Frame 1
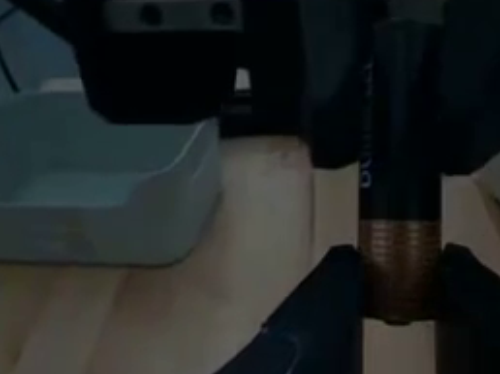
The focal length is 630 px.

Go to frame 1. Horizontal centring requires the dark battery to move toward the left.
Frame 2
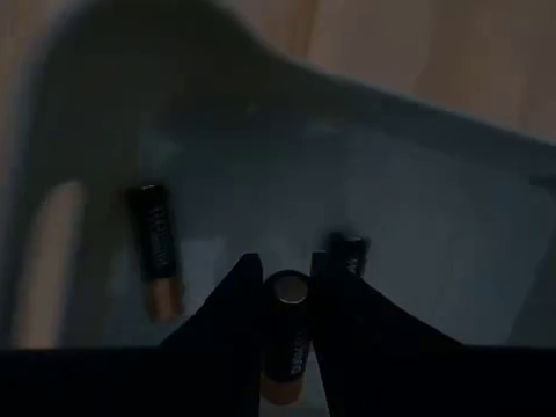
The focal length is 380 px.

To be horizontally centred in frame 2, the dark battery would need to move right.
